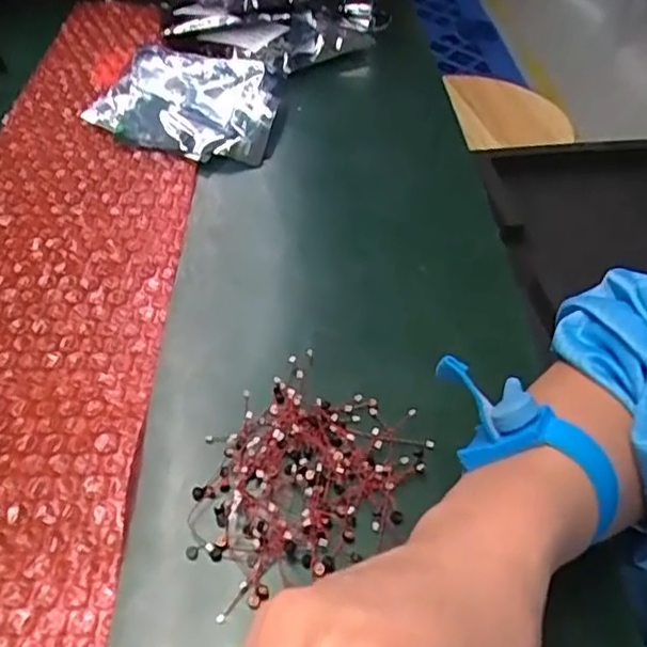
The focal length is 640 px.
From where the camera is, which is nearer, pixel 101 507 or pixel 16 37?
pixel 101 507

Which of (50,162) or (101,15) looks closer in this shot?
(50,162)

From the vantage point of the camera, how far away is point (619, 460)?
234mm

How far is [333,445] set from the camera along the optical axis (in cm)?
28.9

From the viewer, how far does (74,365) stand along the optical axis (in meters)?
0.316

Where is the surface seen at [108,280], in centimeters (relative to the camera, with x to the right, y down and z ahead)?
(-11.8, -2.4, 35.1)

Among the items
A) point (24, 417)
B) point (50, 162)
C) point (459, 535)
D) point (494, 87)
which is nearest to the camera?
point (459, 535)

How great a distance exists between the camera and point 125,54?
50.7 centimetres

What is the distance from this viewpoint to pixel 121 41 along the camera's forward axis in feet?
1.728

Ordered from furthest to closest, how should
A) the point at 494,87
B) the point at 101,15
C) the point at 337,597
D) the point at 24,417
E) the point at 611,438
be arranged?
the point at 494,87, the point at 101,15, the point at 24,417, the point at 611,438, the point at 337,597

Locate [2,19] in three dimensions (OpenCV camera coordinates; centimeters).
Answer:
(-22.7, -21.5, 45.2)

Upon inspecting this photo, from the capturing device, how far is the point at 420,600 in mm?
136

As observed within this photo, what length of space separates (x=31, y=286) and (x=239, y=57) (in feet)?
0.817

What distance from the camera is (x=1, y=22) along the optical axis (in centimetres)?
45.3

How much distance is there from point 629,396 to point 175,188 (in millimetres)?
289

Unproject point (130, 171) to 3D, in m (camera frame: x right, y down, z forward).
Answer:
(-0.124, -0.098, 0.411)

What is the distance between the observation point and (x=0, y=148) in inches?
16.67

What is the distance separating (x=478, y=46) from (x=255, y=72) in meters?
1.639

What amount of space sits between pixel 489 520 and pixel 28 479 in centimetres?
19.3

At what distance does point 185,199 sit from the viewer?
39.9cm

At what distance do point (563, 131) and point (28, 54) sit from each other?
3.843ft

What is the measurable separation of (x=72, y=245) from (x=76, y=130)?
0.387 feet

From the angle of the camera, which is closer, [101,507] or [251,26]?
[101,507]
